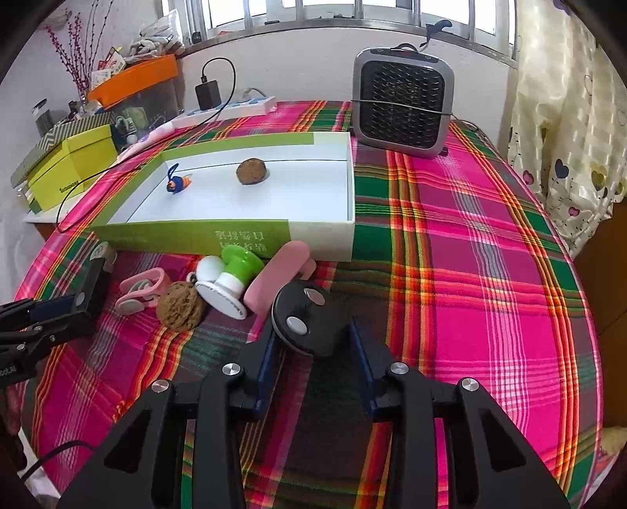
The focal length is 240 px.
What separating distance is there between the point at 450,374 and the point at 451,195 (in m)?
0.175

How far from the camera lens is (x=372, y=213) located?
0.190 meters

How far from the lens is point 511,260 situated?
0.491 ft

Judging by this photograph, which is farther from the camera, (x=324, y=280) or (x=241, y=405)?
(x=324, y=280)

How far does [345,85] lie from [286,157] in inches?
15.90

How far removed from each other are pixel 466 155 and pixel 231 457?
0.397 m

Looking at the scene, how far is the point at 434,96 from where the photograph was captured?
0.186 meters

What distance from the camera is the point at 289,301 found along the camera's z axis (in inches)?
4.41

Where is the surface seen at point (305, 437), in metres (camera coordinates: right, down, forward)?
(-0.003, 0.084, 0.094)

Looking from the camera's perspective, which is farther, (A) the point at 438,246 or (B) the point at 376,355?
(A) the point at 438,246

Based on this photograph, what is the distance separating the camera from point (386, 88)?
0.668 feet

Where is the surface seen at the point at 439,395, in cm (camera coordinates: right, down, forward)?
(4.4, 4.5, 6.5)

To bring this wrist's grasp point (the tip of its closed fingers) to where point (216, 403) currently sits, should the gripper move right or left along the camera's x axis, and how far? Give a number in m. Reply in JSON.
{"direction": "left", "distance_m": 0.030}

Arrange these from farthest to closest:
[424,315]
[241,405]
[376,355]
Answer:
[424,315], [376,355], [241,405]

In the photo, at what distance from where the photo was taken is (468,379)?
6.5 cm

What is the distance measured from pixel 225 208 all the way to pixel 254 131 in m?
0.208

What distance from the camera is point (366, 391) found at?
0.247 feet

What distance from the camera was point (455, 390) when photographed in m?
0.065

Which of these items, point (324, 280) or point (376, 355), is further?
point (324, 280)

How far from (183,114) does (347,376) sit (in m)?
0.619

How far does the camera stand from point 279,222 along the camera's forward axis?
0.440 ft

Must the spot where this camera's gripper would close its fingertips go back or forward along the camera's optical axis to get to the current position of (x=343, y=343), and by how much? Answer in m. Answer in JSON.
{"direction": "back", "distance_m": 0.020}

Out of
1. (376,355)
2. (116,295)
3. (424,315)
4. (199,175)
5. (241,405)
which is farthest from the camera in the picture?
(199,175)

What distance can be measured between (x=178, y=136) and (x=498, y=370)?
1.931ft

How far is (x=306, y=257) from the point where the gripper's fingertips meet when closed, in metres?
0.040

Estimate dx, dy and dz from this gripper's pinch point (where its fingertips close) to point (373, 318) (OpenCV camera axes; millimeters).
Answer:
(34, -4, 3)

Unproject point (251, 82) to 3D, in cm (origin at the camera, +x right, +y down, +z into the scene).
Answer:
(-16.0, -48.0, 49.8)
